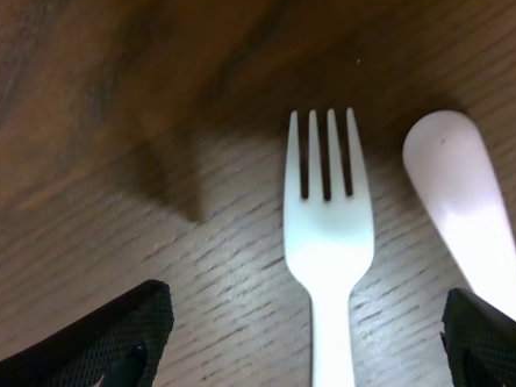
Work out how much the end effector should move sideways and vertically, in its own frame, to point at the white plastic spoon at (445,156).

3.8 centimeters to the right, then 3.4 centimeters up

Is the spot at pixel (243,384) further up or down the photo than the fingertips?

down

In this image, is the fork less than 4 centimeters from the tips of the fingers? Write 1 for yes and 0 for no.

1

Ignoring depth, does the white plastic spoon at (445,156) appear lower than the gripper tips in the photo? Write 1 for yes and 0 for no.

0

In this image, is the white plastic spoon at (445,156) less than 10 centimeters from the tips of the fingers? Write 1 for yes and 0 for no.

1

